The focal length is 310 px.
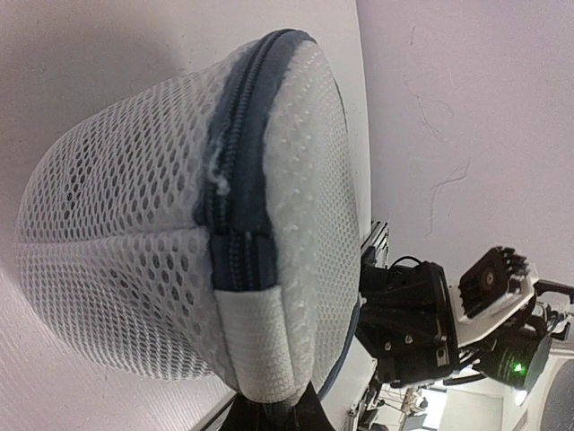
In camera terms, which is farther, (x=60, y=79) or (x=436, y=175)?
(x=436, y=175)

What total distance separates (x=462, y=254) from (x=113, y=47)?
77.2 cm

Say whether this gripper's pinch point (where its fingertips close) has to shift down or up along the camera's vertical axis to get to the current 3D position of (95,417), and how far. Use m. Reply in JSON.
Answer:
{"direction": "down", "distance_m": 0.105}

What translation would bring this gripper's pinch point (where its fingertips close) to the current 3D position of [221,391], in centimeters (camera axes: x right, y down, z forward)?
(-6.3, 14.4, 19.8)

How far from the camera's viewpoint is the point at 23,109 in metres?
0.124

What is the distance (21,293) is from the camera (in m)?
0.130

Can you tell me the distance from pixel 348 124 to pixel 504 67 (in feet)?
1.226

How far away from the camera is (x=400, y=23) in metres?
0.550

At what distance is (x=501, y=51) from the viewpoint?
456 millimetres

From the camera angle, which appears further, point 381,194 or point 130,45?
point 381,194

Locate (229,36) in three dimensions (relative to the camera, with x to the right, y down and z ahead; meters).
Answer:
(-0.048, -0.166, 0.258)

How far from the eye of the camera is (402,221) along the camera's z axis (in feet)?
2.336

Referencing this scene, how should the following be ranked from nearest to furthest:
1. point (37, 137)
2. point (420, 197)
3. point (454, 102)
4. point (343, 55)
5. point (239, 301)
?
point (239, 301)
point (37, 137)
point (343, 55)
point (454, 102)
point (420, 197)

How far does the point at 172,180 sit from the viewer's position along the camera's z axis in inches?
2.51

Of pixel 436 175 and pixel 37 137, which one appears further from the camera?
pixel 436 175

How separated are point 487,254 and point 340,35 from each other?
459 mm

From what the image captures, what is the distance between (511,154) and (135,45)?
0.689 meters

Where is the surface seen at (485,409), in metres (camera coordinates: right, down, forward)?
(3.479, 3.358, 3.590)

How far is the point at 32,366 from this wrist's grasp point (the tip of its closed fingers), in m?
0.166

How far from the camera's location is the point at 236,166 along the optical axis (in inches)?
2.24

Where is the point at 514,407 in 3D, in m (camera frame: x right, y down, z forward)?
(3.868, 3.232, 3.271)

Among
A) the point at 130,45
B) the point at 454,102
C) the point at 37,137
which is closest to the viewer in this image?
the point at 37,137

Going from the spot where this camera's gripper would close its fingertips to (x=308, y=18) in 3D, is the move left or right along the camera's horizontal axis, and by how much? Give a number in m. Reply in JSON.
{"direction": "right", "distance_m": 0.043}

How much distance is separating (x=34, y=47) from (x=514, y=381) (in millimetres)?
421

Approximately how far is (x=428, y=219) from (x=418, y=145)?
0.180 m

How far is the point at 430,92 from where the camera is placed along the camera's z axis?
0.575 meters

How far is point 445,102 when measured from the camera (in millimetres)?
565
